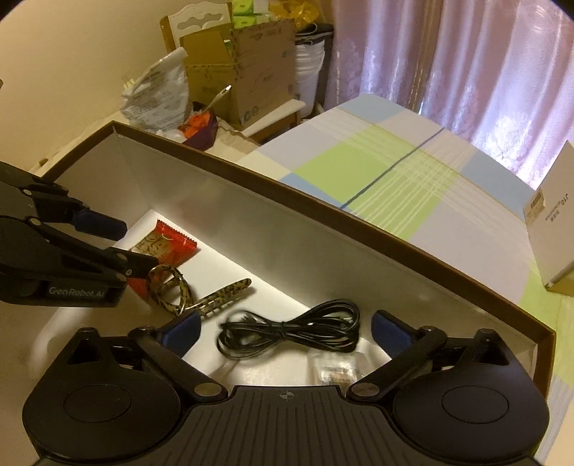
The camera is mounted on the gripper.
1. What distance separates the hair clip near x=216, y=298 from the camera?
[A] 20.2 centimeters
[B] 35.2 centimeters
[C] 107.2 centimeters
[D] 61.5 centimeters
[A]
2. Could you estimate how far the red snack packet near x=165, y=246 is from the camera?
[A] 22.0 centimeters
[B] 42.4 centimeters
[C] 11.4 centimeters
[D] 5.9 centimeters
[A]
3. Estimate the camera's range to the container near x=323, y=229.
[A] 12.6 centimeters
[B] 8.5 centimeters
[A]
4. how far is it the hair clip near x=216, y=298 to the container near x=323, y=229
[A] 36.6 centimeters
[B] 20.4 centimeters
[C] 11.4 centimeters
[C]
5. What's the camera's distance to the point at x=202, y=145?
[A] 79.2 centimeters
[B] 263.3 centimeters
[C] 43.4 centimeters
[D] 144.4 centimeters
[A]
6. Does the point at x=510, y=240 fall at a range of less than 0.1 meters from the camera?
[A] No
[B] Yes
[A]
